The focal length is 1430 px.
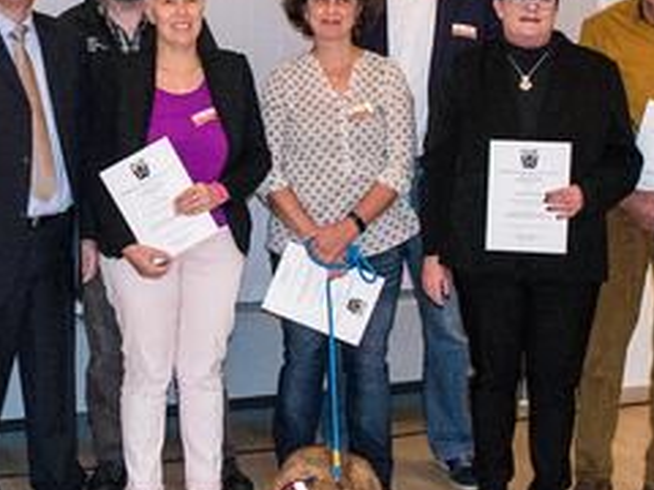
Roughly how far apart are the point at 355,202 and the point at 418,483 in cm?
114

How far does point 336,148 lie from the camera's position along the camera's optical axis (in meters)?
3.96

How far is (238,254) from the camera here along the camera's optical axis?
12.8 ft

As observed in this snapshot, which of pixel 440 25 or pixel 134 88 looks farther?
pixel 440 25

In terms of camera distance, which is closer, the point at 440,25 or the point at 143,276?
the point at 143,276

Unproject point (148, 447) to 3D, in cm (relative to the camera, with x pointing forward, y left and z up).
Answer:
(391, 49, -56)

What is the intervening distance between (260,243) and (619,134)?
1.82m

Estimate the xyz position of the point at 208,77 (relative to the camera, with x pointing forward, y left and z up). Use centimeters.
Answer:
(383, 32, 45)

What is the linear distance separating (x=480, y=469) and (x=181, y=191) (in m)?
1.19

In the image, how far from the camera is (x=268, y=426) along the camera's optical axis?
5428 mm

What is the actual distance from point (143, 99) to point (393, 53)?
41.1 inches

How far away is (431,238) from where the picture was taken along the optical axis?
3.99 meters

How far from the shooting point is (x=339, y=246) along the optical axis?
155 inches

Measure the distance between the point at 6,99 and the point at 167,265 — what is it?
61 cm

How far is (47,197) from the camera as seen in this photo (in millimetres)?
3744

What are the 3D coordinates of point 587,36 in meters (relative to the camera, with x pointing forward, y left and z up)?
(4.33, -0.76, 0.62)

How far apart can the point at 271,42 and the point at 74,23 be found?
1296mm

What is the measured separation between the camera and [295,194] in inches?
157

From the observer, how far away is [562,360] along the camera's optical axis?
3.91 m

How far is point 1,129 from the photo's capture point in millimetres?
3607

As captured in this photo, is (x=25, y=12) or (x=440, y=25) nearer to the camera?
(x=25, y=12)
